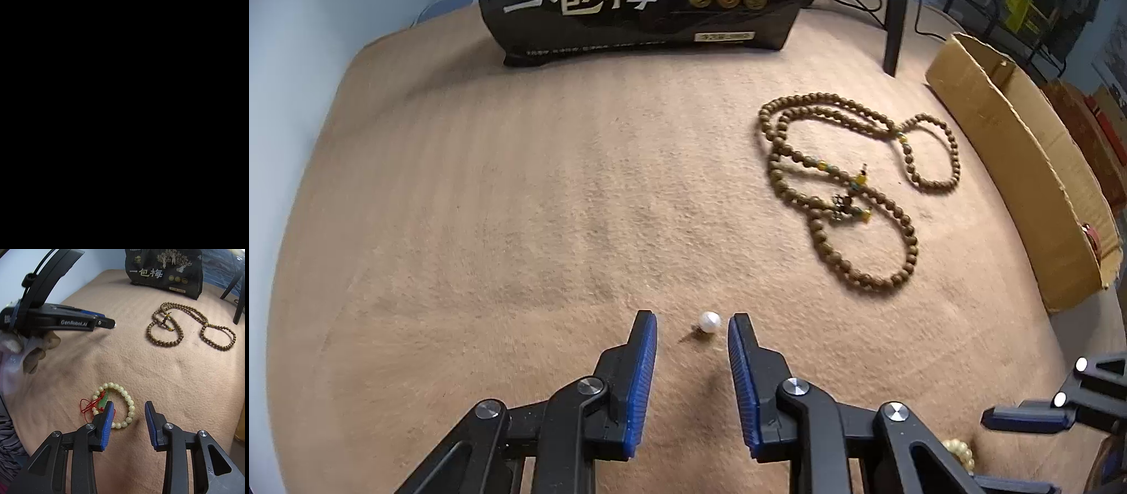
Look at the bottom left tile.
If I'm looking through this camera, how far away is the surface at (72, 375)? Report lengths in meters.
0.187 meters
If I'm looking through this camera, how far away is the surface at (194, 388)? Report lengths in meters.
0.128 meters
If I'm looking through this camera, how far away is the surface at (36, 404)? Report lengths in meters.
0.183 meters
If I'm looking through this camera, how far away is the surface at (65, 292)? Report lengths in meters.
0.377 meters
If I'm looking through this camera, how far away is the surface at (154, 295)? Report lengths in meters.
0.248 meters
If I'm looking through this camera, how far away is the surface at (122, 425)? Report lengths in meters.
0.129 meters
